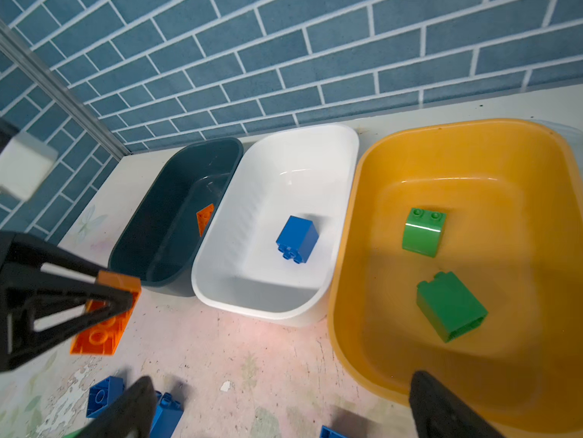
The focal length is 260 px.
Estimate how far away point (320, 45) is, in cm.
39.1
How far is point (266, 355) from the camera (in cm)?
27.9
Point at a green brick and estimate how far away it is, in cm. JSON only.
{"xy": [453, 310], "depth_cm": 20.4}
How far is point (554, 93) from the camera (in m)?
0.313
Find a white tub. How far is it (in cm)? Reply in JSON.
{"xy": [294, 173], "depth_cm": 40.1}
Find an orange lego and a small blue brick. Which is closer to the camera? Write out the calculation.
Orange lego: pixel (98, 340), depth: about 18.8 cm
Small blue brick: pixel (297, 238), depth: about 30.0 cm
Compare the depths: 18.8 < 30.0
Answer: orange lego
